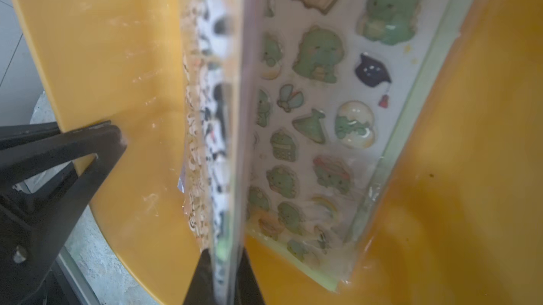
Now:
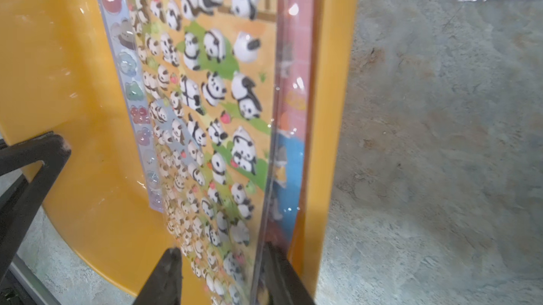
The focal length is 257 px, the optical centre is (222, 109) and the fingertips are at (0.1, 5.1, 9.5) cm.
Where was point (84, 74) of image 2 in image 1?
[148, 58]
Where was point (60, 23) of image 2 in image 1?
out of view
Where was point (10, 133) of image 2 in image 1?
[66, 119]
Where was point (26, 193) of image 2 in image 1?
[74, 188]
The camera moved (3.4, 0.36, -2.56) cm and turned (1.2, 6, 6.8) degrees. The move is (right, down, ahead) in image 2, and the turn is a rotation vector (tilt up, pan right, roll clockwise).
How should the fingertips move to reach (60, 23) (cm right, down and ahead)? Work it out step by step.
Match in image 1: out of view, so can't triangulate
Depth: about 16.7 cm
Right of the camera: about -10.5 cm
Down from the camera: about -5.3 cm
Offset = (right, down, depth) - fingertips = (-10.5, -5.3, 16.7) - (0.1, 5.1, 9.5) = (-10.6, -10.4, 7.2) cm
Between the fingers? no
